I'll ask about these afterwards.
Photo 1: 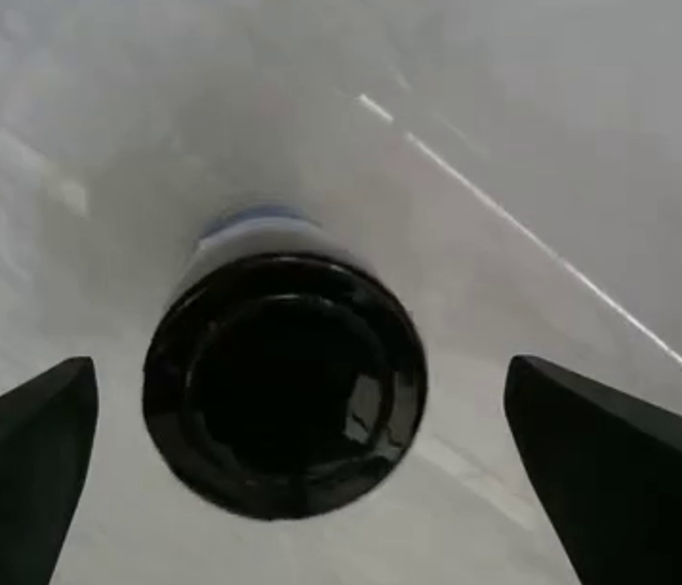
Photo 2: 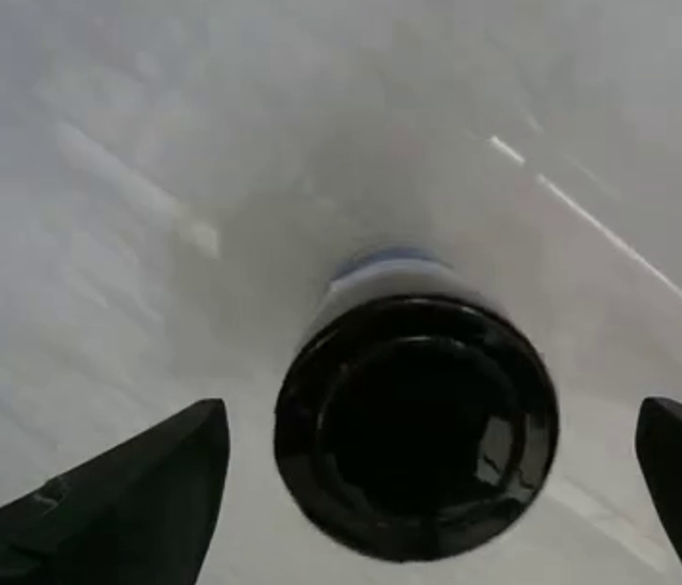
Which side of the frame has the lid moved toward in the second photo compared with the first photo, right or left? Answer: right
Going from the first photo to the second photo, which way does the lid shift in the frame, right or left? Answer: right
